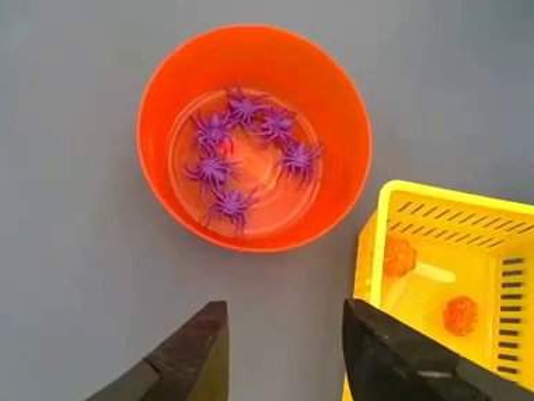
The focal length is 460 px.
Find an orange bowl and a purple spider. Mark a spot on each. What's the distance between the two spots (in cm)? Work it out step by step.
Orange bowl: at (262, 58), depth ≈ 24.9 cm
Purple spider: at (244, 105), depth ≈ 26.5 cm
Offset across the image ≈ 2.3 cm
Depth offset = 26.5 - 24.9 = 1.6 cm
Total distance = sqrt(offset across the image^2 + depth offset^2) = sqrt(2.3^2 + 1.6^2) = 2.8 cm
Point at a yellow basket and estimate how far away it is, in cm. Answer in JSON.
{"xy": [502, 250], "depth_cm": 26.8}
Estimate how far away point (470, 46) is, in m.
0.301
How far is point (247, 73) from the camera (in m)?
0.258
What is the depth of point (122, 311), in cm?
24.6
